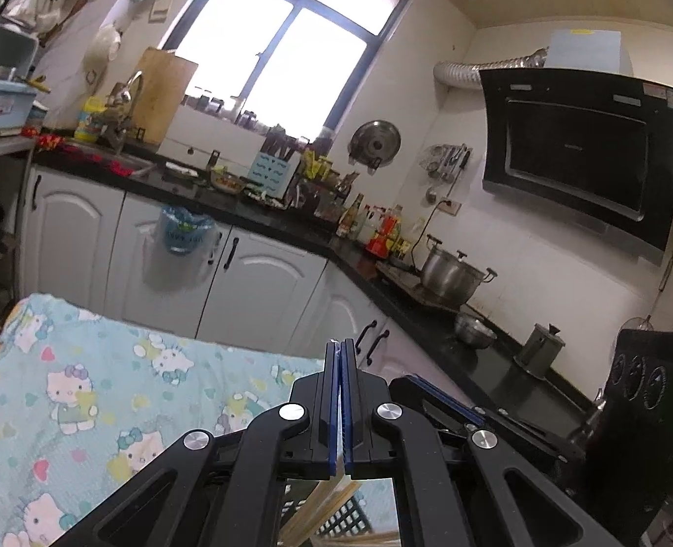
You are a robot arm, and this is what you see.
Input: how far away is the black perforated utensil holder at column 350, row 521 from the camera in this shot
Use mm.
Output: The depth is 238 mm.
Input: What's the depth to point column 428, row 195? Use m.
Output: It's 1.620 m away.
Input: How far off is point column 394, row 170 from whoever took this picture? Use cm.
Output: Point column 394, row 170 sits about 174.9 cm away.
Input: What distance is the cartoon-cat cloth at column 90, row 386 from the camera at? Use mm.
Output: It's roughly 308 mm from the lens.
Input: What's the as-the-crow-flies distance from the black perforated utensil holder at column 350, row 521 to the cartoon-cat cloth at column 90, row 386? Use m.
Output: roughly 0.393 m
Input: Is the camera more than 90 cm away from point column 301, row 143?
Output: Yes.
